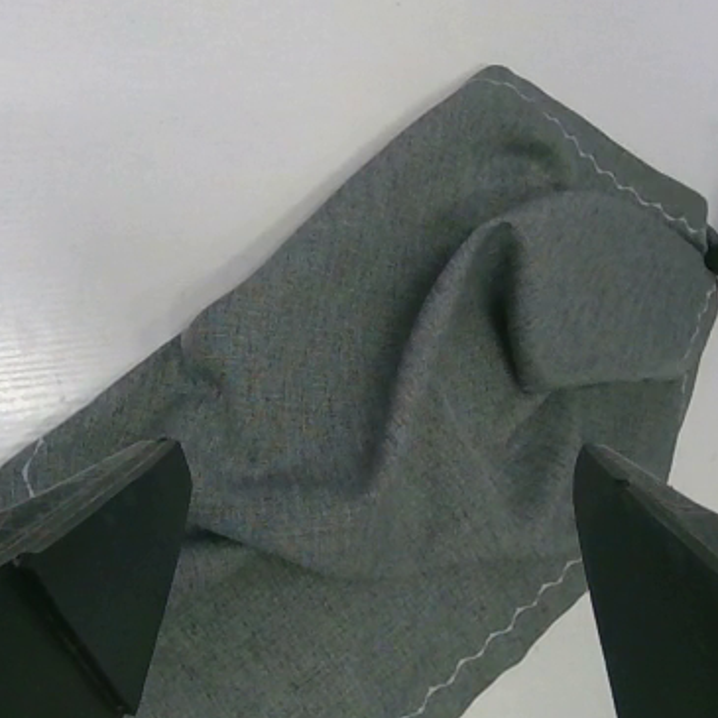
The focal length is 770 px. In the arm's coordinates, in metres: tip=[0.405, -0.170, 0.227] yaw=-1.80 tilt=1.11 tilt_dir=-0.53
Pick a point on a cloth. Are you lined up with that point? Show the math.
Cloth: at (492, 307)
Where the gripper would land if lowered vertically: (134, 462)
Offset right in the picture ~ 0.174 m
Offset up in the picture ~ 0.084 m
Picture right, in the arm's axes = (cos(yaw), sin(yaw)) = (cos(-1.80), sin(-1.80)) = (-0.227, -0.974)
Picture up, in the arm's axes = (-sin(yaw), cos(yaw)) = (0.974, -0.227)
Move = offset right * picture right + offset up * picture up = 0.174 * (-0.227, -0.974) + 0.084 * (0.974, -0.227) = (0.042, -0.189) m
Target = tip + move = (0.405, -0.170) + (0.042, -0.189) = (0.447, -0.359) m
Distance to move = sqrt(0.042**2 + (-0.189)**2) = 0.194 m
Lined up (within 0.02 m)? 0.194 >= 0.02, so no
